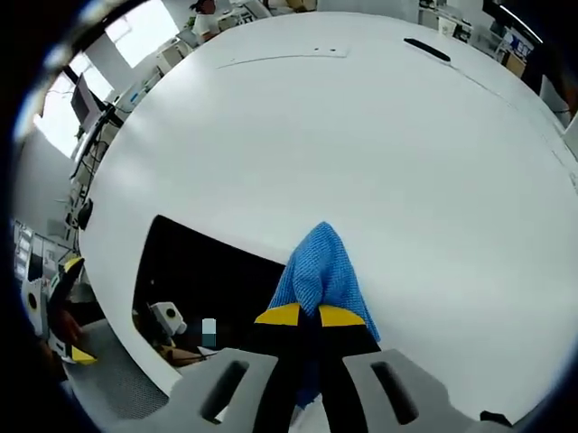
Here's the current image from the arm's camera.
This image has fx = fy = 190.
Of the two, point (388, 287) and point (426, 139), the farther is point (426, 139).
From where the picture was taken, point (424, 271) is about 4.9 in away.
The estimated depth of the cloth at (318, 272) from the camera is 4.2 in.
